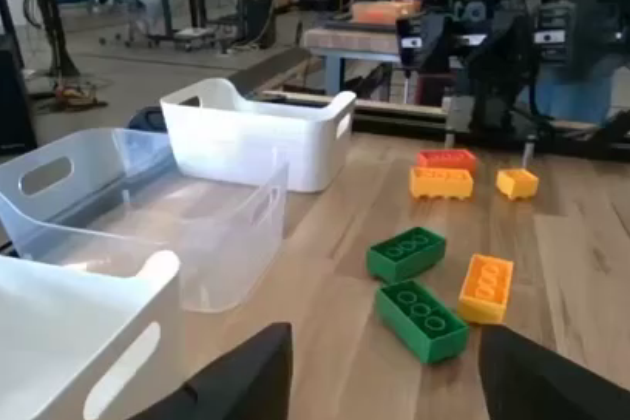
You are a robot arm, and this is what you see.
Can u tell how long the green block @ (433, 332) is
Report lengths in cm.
6.9

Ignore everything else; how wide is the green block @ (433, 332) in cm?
3.8

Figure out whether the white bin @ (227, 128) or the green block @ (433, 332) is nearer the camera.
green block

